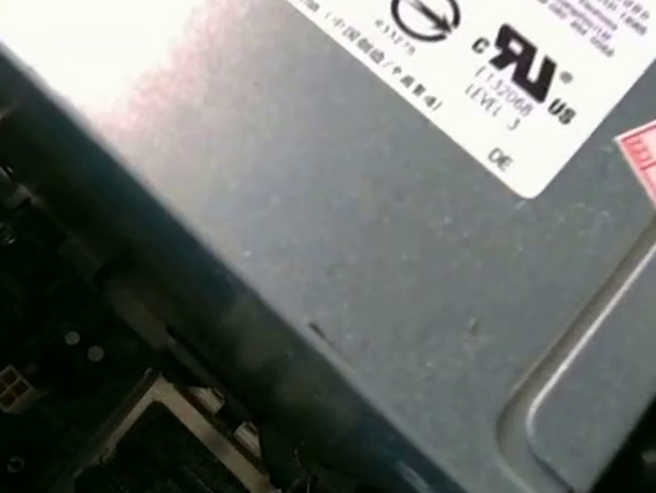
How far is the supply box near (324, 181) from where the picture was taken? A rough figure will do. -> 2 inches
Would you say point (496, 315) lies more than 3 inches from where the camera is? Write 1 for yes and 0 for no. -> 0
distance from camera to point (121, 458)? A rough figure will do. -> 6 inches
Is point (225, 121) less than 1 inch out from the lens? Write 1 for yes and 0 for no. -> 0
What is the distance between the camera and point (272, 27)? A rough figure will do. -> 2 inches
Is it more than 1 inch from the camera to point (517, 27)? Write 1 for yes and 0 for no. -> 1
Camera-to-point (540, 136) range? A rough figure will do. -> 2 inches
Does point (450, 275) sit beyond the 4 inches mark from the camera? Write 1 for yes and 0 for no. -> 0
